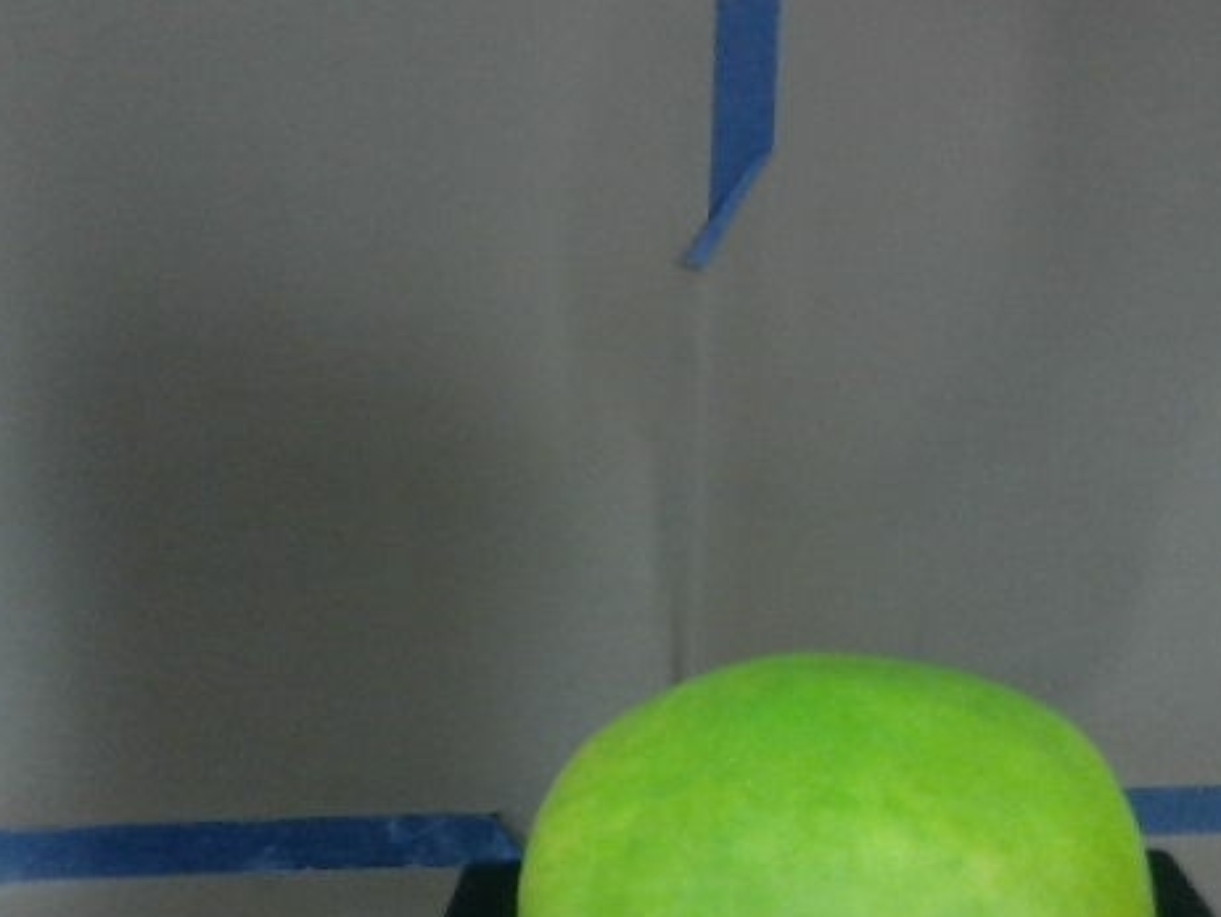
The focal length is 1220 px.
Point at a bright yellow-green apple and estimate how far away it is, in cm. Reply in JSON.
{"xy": [823, 873], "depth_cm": 13.2}
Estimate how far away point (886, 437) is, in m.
0.20
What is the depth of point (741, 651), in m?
0.20
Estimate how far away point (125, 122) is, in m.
0.17
